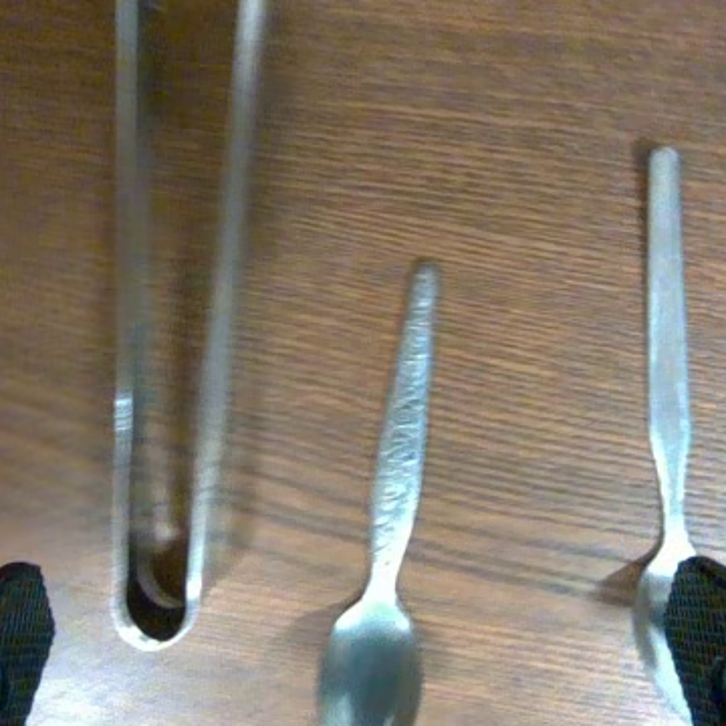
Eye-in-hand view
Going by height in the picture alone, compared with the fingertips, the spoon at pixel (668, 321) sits higher.
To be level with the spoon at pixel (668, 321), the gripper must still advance 7.9cm.
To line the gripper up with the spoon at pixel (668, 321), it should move 7.6cm right and 1.1cm up.
